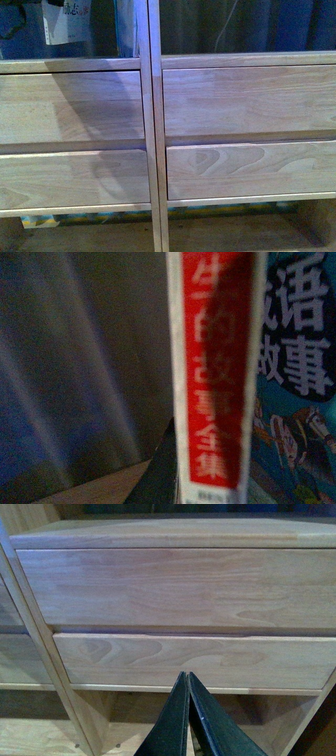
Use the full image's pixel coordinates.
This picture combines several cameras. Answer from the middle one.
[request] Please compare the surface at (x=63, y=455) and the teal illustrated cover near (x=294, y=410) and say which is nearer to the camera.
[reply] the teal illustrated cover near (x=294, y=410)
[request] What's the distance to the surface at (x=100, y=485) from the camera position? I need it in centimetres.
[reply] 32.8 cm
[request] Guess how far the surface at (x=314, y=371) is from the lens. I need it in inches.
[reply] 5.0 in
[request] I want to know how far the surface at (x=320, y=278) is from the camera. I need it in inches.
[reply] 4.2 in
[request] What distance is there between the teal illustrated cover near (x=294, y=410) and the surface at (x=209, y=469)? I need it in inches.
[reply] 4.9 in
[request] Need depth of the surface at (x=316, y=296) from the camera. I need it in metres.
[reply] 0.111 m
